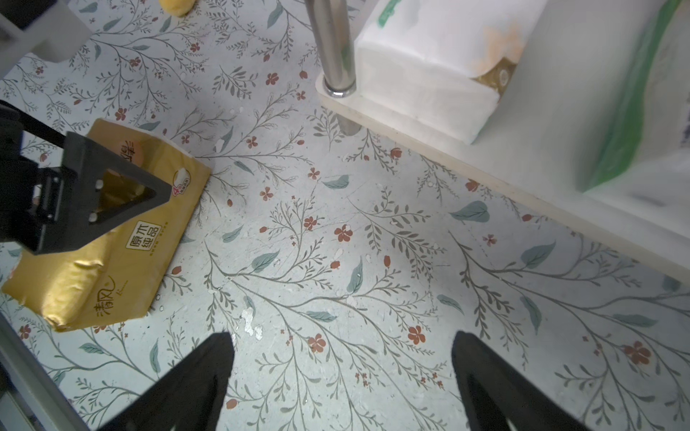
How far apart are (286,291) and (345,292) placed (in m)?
0.059

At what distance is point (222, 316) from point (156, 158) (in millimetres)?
150

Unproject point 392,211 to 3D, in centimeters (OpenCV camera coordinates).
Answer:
(5.0, 0.0, 23.8)

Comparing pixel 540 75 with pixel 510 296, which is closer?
pixel 540 75

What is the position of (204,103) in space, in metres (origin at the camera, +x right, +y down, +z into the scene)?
(-0.172, -0.126, 0.302)

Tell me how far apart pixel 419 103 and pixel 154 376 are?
32.9 centimetres

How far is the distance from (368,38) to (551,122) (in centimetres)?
14.0

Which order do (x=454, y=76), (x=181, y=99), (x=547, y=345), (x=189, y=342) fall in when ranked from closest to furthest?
1. (x=454, y=76)
2. (x=547, y=345)
3. (x=189, y=342)
4. (x=181, y=99)

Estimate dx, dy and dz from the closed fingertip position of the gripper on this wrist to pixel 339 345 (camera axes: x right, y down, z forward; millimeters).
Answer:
(-3, 62, 123)

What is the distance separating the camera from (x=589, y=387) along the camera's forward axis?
18.6 cm

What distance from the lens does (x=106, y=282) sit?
200 millimetres

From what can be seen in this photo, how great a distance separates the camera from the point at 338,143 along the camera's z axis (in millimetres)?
264

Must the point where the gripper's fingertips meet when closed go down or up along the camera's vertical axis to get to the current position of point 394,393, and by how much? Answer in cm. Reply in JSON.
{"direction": "down", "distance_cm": 9.3}

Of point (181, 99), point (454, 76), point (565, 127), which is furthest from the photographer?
point (181, 99)

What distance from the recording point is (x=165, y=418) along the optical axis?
2.39 inches

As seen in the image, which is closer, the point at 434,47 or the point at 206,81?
the point at 434,47

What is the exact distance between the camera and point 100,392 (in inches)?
9.44

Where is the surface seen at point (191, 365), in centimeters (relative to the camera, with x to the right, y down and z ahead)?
(-4.5, 4.3, 7.2)

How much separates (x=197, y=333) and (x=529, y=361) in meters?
0.298

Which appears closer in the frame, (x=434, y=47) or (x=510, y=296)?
(x=434, y=47)

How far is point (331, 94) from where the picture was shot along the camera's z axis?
0.201 meters

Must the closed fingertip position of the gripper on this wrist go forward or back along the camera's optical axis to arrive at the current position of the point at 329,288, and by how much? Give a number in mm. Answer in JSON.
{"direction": "forward", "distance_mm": 136}

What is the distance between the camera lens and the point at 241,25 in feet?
1.054

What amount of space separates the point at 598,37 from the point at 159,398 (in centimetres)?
31.1

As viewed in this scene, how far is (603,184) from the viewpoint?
13.6 centimetres

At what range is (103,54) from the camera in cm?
34.7

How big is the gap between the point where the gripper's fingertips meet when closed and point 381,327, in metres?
0.135
